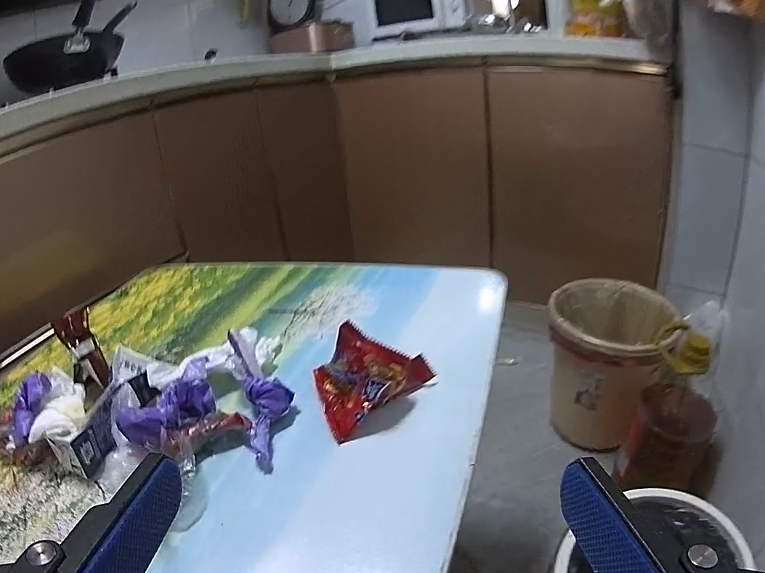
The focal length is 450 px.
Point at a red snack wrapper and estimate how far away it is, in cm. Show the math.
Position in the image: (366, 373)
Endpoints: (337, 338), (383, 404)
Size in pixels = √((383 - 337)² + (404 - 338)²) = 80 px
Real size ≈ 6.0 cm
Depth = focal length × real size / size in pixels = 450 × 6.0 / 80 = 33.8 cm
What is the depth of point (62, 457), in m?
0.299
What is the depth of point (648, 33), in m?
0.623
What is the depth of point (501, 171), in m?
1.060
